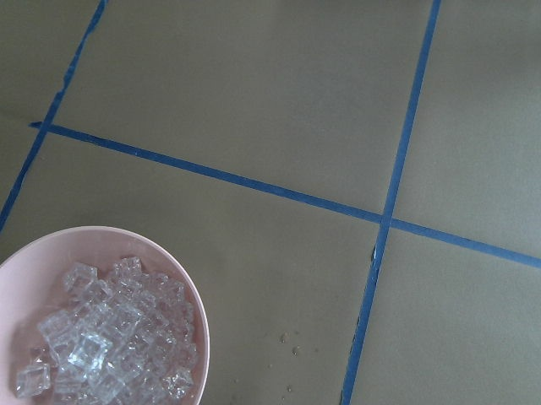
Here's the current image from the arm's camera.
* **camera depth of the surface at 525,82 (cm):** 46.3
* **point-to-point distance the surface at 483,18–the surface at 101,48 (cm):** 47.3
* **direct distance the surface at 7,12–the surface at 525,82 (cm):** 64.4
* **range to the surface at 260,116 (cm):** 45.5
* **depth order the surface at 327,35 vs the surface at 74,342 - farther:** surface at 327,35
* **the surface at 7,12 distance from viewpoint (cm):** 49.0
